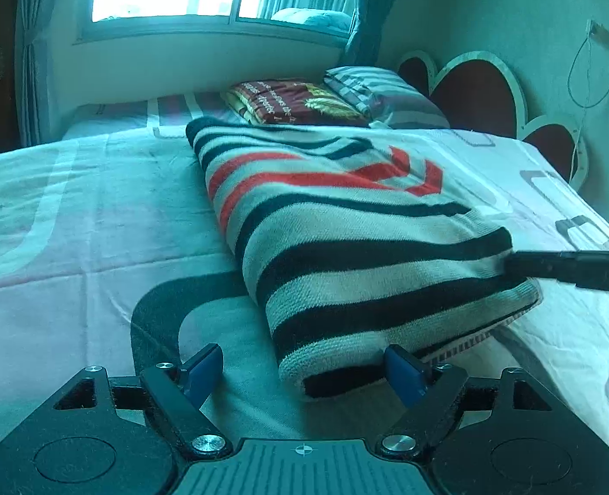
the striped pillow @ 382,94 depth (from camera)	141.9 centimeters.
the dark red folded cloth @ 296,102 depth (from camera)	130.2 centimeters.
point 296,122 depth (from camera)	125.3 centimeters.
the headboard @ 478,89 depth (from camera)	144.2 centimeters.
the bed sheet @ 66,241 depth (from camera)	20.3 centimeters.
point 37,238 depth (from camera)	19.7 centimeters.
